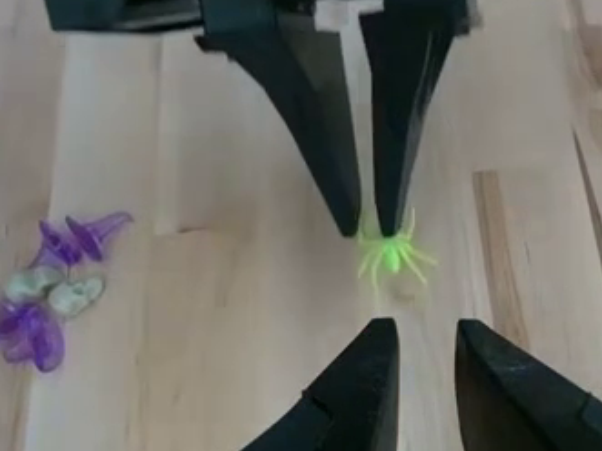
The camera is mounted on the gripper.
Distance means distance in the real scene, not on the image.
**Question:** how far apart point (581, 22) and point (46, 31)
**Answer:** 0.247 metres.

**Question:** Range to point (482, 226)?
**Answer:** 0.223 metres.

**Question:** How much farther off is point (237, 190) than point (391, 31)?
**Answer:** 0.084 metres.

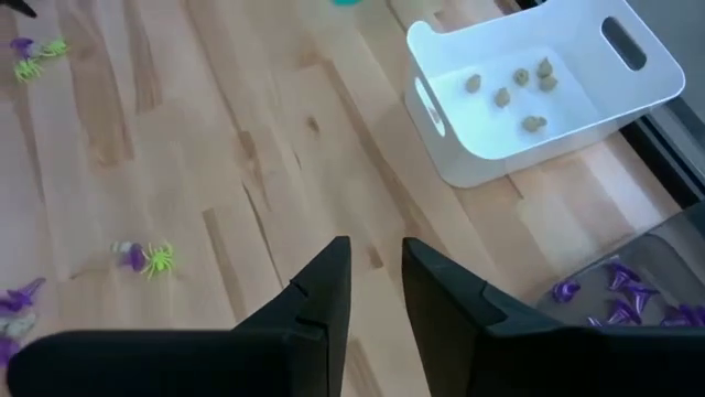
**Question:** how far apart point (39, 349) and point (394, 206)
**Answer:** 0.301 metres.

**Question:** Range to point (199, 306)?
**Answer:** 0.296 metres.

